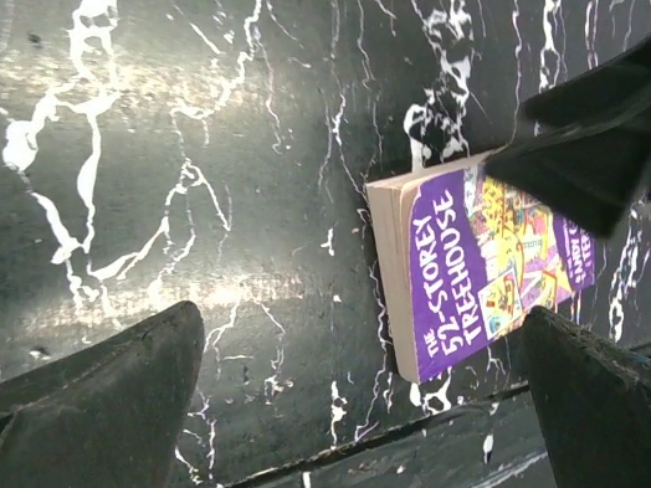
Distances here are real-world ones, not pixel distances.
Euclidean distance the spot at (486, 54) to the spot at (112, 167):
25.8 cm
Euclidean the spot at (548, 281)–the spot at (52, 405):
37.9 cm
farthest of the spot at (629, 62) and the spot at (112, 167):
The spot at (629, 62)
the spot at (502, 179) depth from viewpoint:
28.8 cm
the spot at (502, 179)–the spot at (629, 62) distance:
10.9 cm
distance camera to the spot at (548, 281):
39.7 cm
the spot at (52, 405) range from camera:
8.3 cm
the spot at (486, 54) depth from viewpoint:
36.8 cm
